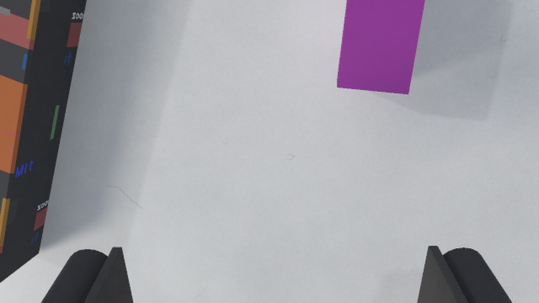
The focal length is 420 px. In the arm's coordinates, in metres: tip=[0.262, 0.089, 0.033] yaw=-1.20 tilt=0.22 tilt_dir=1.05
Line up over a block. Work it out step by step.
Block: at (379, 45)
Going straight down, the gripper lands at: (294, 199)
Gap right in the image ≈ 0.023 m
Gap up in the image ≈ 0.051 m
Image right, in the arm's axes = (cos(yaw), sin(yaw)) = (cos(-1.20), sin(-1.20)) = (0.362, -0.932)
Image up, in the arm's axes = (-sin(yaw), cos(yaw)) = (0.932, 0.362)
Move = gap right × image right + gap up × image up = 0.023 × (0.362, -0.932) + 0.051 × (0.932, 0.362) = (0.056, -0.003) m
Goal = tip + move = (0.262, 0.089) + (0.056, -0.003) = (0.318, 0.086) m
Distance to move = √(0.056² + (-0.003)²) = 0.056 m
Lined up to begin with (within 0.02 m)? 0.056 ≥ 0.02, so no
